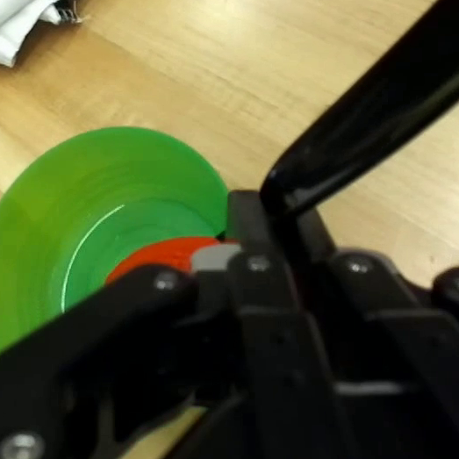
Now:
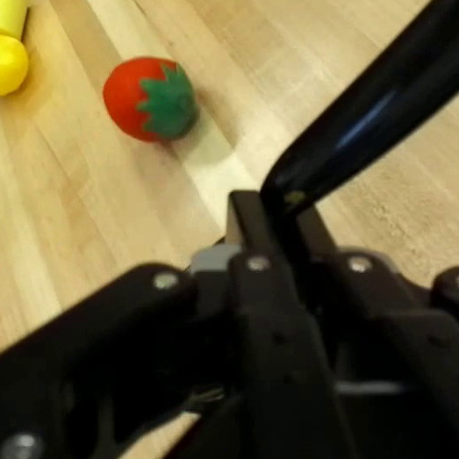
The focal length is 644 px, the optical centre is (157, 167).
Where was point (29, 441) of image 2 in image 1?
on the gripper
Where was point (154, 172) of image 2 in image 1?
hidden
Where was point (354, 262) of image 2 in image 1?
on the gripper
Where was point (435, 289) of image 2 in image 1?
on the gripper
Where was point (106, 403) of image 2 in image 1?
on the gripper
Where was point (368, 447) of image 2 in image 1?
on the gripper
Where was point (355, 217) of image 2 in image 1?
out of view
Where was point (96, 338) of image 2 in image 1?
on the gripper
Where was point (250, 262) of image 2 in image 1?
on the gripper
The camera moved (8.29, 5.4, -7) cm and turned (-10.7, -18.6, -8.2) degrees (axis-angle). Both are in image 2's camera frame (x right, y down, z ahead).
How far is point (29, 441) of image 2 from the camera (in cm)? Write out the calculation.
In image 1: it moves with the camera, so can't triangulate
Estimated depth ≈ 8.4 cm
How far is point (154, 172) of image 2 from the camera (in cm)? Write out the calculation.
In image 1: hidden, so can't triangulate
Estimated depth ≈ 34.2 cm
